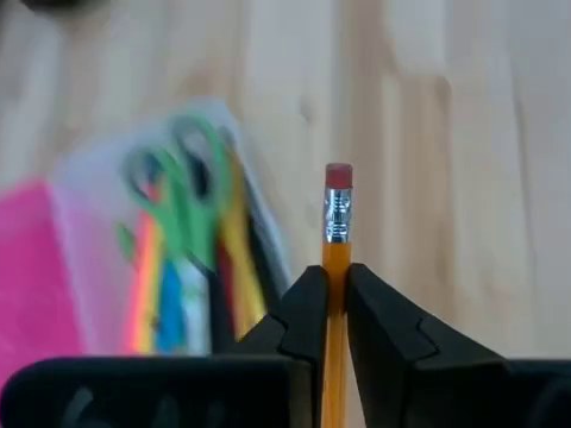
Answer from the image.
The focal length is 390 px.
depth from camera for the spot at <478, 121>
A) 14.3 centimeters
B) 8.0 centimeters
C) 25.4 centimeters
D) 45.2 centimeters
C
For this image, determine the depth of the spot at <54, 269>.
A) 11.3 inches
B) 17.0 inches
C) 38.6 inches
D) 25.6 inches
A
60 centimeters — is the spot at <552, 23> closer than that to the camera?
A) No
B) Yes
B
